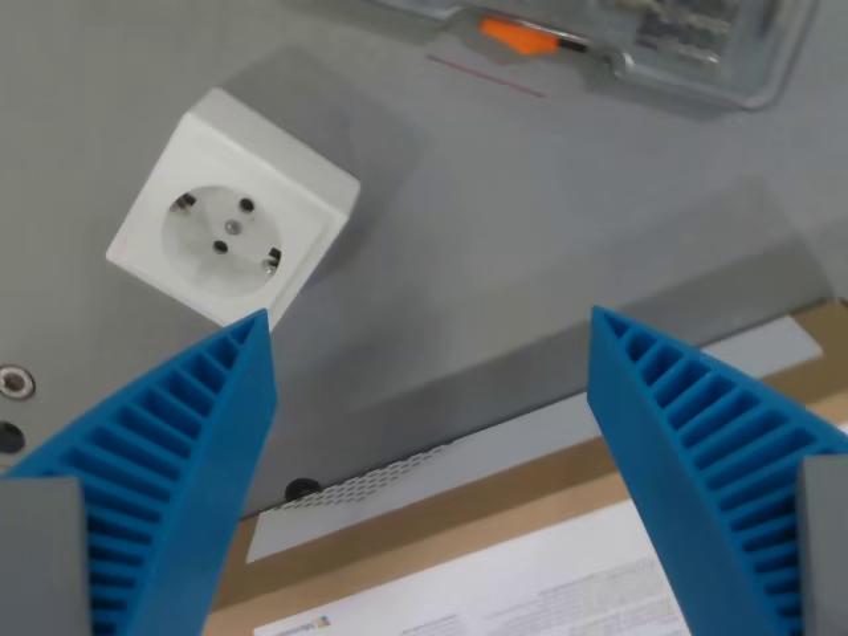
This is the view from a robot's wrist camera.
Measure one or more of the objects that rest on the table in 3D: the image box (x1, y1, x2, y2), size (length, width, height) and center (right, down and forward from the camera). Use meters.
white power socket: [106, 89, 359, 327], [0.061, 0.061, 0.050], [-0.066, -0.038, 0.291] m

